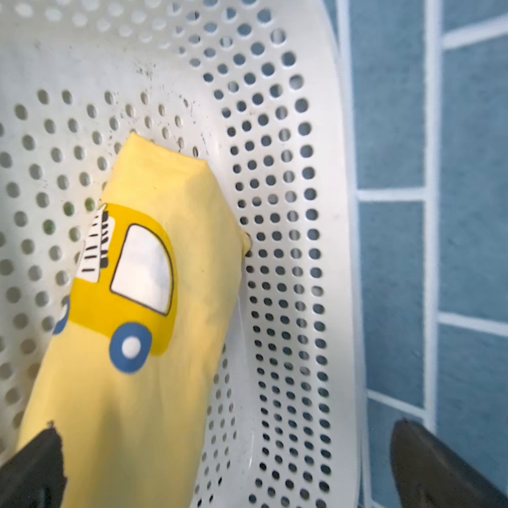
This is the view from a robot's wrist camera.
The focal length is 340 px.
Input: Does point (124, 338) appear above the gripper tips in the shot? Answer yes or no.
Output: Yes.
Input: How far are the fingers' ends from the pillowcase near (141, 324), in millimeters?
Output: 67
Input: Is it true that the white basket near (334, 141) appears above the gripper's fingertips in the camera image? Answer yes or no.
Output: Yes.
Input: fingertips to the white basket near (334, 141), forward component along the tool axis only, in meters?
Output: 0.12
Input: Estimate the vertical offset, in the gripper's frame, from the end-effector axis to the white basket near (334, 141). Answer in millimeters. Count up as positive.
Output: 53
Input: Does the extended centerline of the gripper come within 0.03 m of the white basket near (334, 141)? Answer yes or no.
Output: No.
